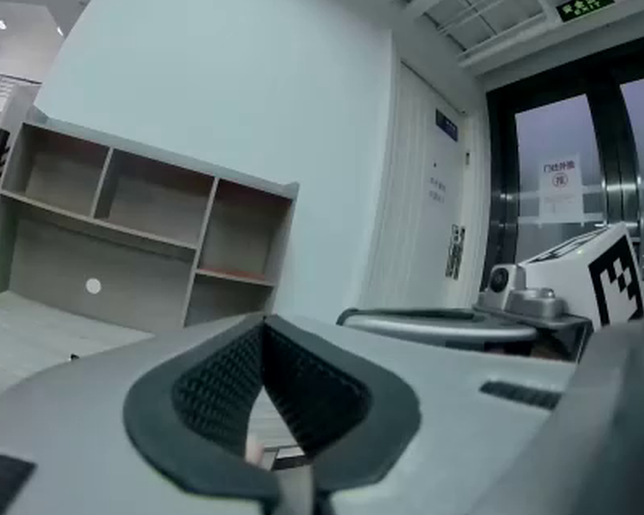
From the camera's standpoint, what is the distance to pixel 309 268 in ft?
3.305

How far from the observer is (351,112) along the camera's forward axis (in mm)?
1004

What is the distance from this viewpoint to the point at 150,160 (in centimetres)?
56.2

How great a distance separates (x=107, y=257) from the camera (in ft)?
1.964

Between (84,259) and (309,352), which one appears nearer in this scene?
(309,352)

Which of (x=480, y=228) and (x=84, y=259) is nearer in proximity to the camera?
(x=84, y=259)

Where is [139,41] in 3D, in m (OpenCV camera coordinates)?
(-0.628, -0.763, 0.485)

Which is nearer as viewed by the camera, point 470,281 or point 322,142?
point 322,142

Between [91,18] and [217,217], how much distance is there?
3.138ft

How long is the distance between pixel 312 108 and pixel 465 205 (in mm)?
1411

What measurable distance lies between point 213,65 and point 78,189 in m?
0.673

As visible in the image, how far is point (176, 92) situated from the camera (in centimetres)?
61.1

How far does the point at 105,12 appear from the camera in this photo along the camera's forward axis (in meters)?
0.371

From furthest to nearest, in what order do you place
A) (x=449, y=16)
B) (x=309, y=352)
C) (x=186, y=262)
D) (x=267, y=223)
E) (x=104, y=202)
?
(x=449, y=16) → (x=267, y=223) → (x=186, y=262) → (x=104, y=202) → (x=309, y=352)

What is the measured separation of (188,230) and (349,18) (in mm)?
1362

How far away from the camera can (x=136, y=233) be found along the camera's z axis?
53.5 cm

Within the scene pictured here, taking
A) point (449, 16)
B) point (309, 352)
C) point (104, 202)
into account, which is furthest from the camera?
point (449, 16)

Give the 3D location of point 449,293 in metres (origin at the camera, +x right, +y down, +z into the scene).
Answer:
(0.905, 0.272, 1.745)

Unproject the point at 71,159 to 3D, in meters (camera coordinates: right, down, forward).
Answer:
(-0.792, -0.279, 0.475)

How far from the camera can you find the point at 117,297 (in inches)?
25.05

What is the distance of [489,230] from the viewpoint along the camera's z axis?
1.835 meters

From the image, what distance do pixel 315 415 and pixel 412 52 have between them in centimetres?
184.7

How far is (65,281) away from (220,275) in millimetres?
542
